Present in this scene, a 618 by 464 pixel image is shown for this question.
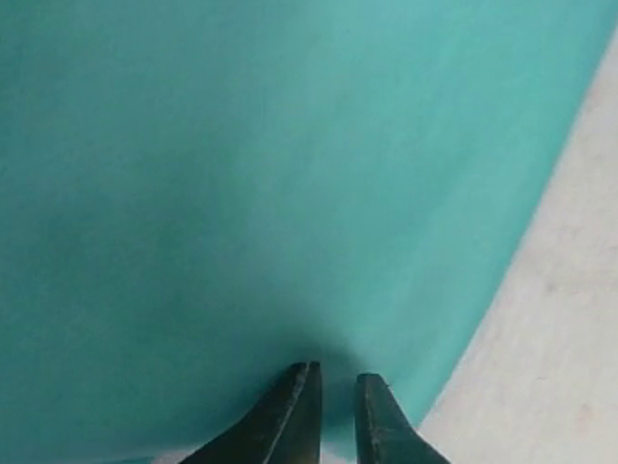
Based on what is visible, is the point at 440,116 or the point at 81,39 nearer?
the point at 81,39

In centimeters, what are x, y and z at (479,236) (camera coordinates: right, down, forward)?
(4.2, 0.1, 17.8)

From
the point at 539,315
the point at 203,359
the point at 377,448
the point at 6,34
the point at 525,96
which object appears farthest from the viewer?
the point at 539,315

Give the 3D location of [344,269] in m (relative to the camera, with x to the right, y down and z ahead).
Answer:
(0.008, 0.008, 0.159)

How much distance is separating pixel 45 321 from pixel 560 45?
0.13m

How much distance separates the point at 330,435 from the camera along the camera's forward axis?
169mm

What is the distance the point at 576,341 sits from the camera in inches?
8.23

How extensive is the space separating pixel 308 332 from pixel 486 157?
6.0 centimetres

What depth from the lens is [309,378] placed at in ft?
0.46

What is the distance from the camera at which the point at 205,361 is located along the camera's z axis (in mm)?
149

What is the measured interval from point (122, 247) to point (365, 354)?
0.06m

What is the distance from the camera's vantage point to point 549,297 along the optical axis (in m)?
0.20

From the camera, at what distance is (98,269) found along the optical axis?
134 mm

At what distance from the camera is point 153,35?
0.427ft

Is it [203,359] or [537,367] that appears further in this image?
[537,367]

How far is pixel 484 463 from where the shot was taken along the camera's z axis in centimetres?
20.4

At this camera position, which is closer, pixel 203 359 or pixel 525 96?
pixel 203 359

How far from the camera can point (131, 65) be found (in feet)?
0.42

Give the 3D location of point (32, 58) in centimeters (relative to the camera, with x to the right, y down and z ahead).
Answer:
(-4.4, -2.8, 12.2)

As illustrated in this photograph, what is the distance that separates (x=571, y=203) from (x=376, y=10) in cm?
8.0

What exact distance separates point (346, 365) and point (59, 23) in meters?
0.09

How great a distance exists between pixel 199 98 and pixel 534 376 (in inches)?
5.02

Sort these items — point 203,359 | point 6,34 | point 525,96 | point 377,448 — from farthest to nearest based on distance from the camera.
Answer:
point 525,96, point 203,359, point 6,34, point 377,448
